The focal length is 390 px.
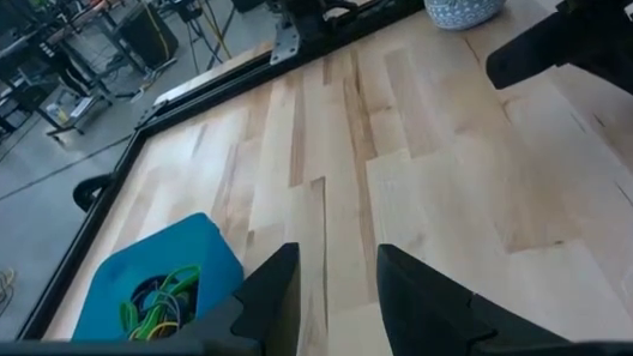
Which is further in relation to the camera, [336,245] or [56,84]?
[56,84]

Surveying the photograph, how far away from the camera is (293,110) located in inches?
20.81

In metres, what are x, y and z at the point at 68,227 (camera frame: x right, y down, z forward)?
(-1.764, 0.349, 2.679)

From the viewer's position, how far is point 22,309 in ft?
7.217

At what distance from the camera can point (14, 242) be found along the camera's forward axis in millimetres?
2892

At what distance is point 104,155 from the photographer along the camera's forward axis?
3294mm

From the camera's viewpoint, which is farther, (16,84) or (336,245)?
(16,84)

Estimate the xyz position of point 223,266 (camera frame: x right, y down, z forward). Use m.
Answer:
(-0.077, 0.073, 0.316)

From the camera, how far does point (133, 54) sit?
13.079 ft

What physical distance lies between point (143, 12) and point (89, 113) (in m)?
1.298

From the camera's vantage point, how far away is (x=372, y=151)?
1.297ft

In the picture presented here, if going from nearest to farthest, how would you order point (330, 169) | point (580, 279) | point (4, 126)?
1. point (580, 279)
2. point (330, 169)
3. point (4, 126)

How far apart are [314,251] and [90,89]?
14.961ft

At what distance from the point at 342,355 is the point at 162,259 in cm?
19.2

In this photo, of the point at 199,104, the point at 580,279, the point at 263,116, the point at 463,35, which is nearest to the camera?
the point at 580,279

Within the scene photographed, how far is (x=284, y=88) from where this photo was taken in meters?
0.590

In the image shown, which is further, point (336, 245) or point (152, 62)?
point (152, 62)

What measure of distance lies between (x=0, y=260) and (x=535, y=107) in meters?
3.590

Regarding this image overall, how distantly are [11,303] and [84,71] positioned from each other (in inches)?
103.19

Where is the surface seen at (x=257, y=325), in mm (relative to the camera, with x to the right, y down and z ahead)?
(-10, 24, 61)

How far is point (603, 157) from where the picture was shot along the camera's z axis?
0.908 ft

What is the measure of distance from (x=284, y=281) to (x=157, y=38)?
4524 millimetres

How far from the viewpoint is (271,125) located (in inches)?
20.80
